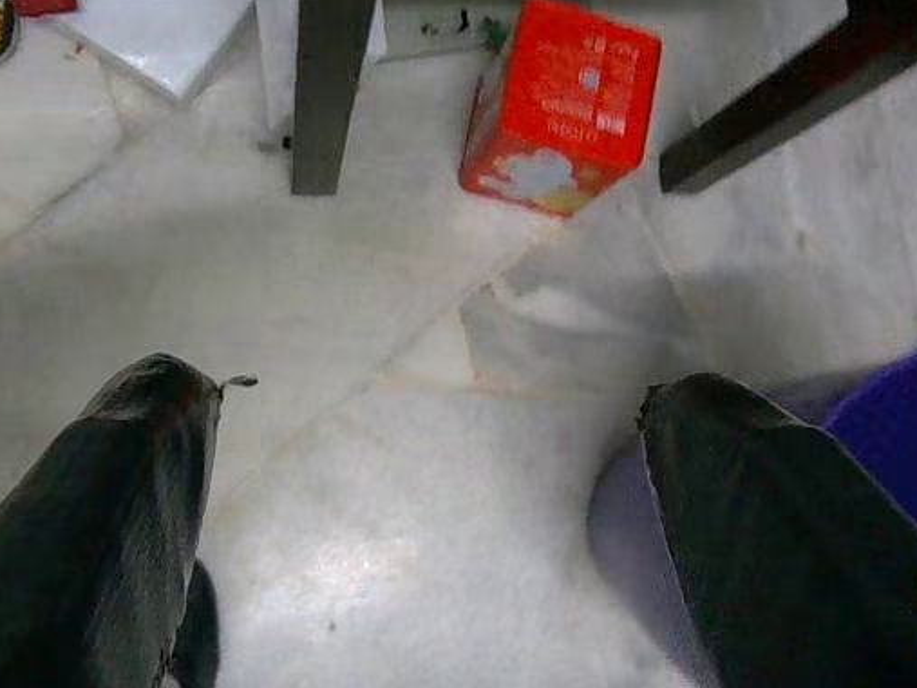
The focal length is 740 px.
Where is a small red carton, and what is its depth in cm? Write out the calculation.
Location: (559, 122)
Edge pixels: (537, 209), (588, 13)
Size in pixels = √((588 − 537)² + (209 − 13)²) = 203 px
Real size ≈ 15.9 cm
Depth = focal length × real size ÷ size in pixels = 740 × 15.9 ÷ 203 = 58.0 cm
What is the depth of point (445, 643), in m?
0.63
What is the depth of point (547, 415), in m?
0.66
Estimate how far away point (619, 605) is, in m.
0.66
